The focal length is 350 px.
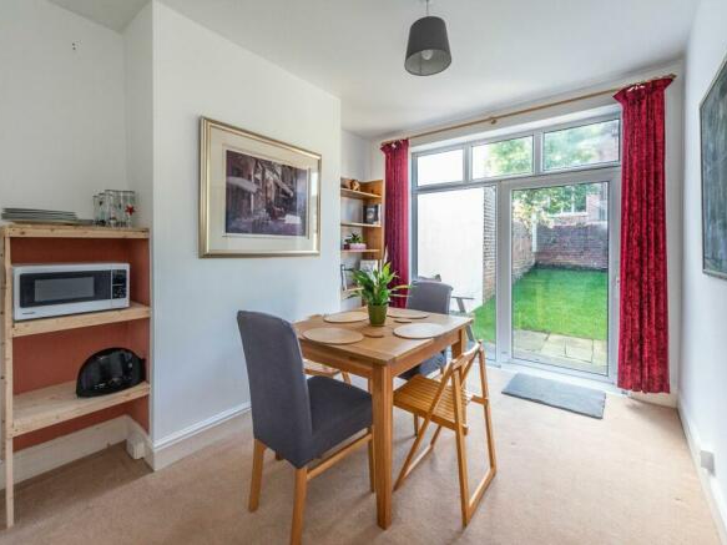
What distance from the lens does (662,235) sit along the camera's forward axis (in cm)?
260

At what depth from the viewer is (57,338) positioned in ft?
6.37

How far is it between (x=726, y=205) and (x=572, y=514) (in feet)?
5.02

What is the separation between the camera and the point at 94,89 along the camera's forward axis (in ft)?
6.74

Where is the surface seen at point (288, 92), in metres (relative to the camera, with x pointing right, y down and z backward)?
(-0.58, -1.39, -2.69)

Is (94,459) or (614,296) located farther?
(614,296)

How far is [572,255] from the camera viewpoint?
3.24 metres

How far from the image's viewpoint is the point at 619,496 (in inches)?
68.3

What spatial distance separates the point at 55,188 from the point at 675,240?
13.5ft

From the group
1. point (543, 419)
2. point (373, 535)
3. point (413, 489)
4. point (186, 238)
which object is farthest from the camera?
point (543, 419)

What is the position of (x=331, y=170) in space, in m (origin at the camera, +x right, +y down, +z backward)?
(-0.29, -0.91, -3.10)

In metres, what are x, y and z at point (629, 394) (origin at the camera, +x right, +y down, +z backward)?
(2.17, 1.00, -2.86)

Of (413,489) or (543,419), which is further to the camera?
(543,419)

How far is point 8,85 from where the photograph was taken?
1767 mm

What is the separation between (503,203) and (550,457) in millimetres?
2322

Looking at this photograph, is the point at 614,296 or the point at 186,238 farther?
the point at 614,296

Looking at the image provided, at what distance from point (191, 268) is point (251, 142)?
37.8 inches

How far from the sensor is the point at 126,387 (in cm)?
191

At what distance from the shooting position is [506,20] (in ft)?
6.90

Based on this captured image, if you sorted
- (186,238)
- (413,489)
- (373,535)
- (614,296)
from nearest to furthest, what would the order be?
(373,535) < (413,489) < (186,238) < (614,296)

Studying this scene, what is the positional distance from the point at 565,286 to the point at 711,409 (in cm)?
161

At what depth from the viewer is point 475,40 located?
230 cm

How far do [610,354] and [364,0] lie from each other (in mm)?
3315
